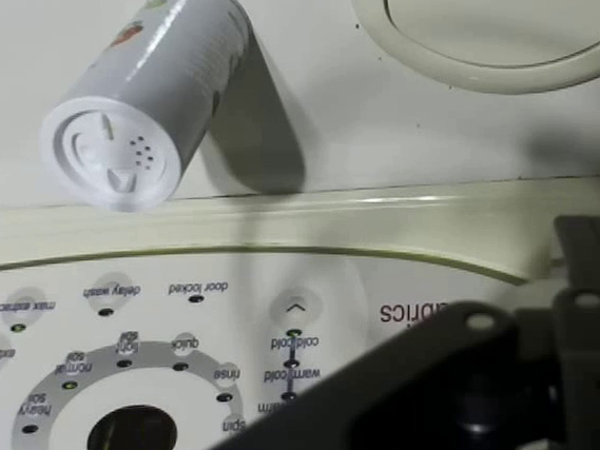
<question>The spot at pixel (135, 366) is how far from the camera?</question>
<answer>32.7 centimeters</answer>
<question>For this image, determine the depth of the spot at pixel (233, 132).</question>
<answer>33.6 centimeters</answer>
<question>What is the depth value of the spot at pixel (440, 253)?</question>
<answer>31.4 centimeters</answer>
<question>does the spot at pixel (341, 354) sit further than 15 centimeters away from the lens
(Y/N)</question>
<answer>Y</answer>
